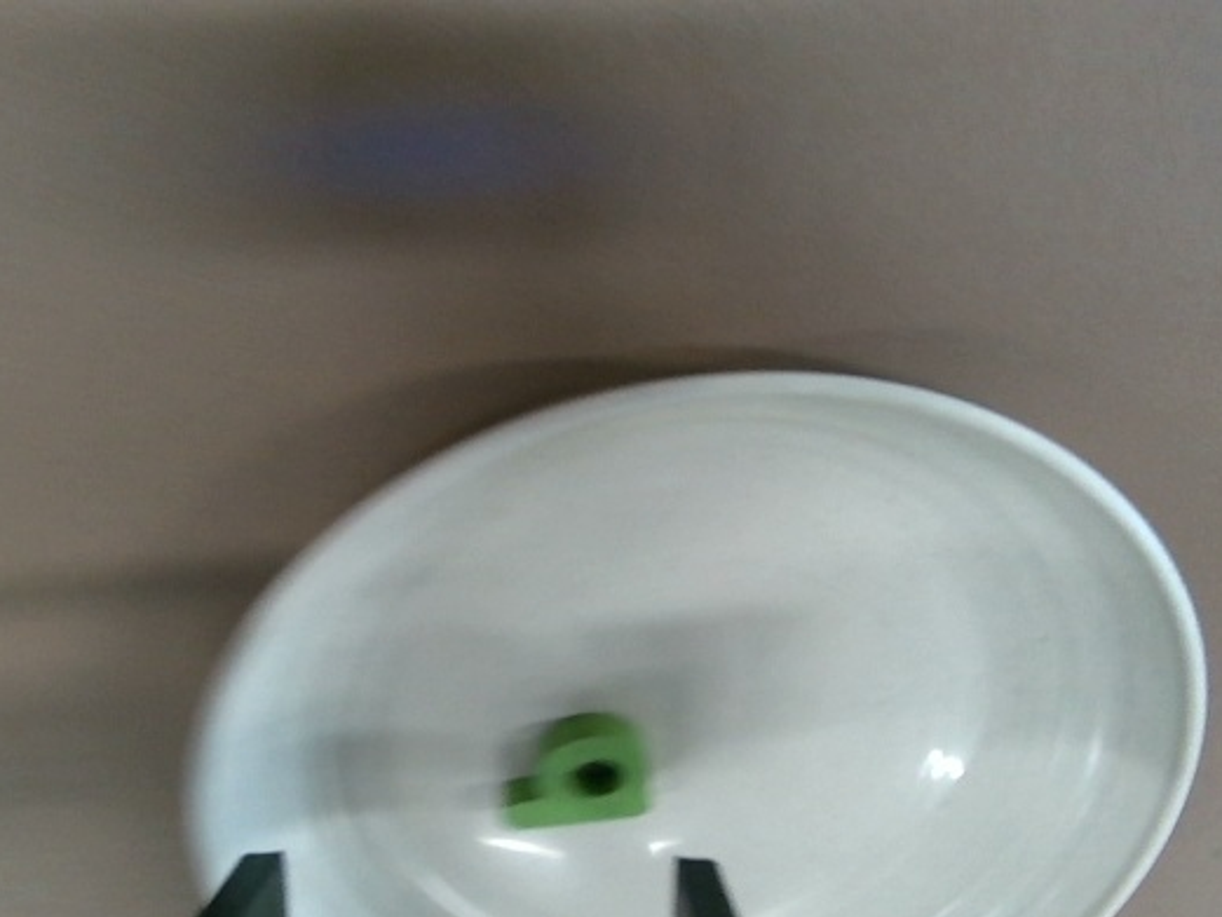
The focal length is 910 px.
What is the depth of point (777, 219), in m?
0.15
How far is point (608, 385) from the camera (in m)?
0.16
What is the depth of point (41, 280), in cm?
14.5
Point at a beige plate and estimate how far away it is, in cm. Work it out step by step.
Location: (915, 585)
Endpoints: (199, 881), (1184, 586)
Span in the image = √((1184 − 199)² + (881 − 586)²) = 1028 px
Physical span ≈ 18.9 cm
Depth = focal length × physical span / span in the image = 910 × 18.9 / 1028 = 16.7 cm
